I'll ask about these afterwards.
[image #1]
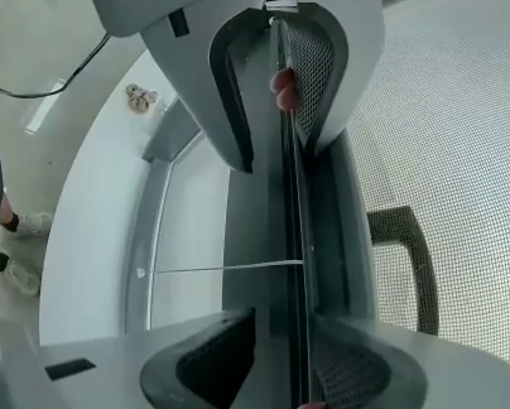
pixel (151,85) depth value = 30 inches
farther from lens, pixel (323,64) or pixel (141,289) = pixel (141,289)
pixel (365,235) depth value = 4 inches
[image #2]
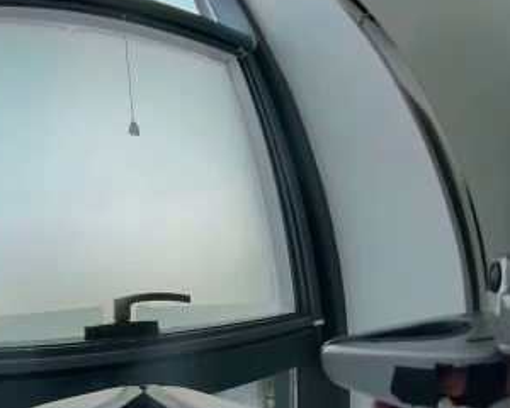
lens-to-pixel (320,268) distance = 23 inches
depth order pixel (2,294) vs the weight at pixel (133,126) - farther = the weight at pixel (133,126)
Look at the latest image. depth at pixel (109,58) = 21 inches
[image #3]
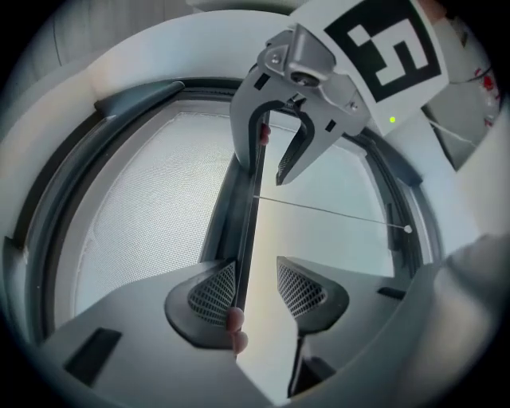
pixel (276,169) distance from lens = 11 inches
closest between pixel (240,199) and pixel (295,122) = pixel (240,199)
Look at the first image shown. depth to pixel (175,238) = 22 inches
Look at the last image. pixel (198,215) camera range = 7 inches
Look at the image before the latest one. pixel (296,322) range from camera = 20 inches
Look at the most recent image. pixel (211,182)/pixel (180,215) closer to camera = pixel (180,215)
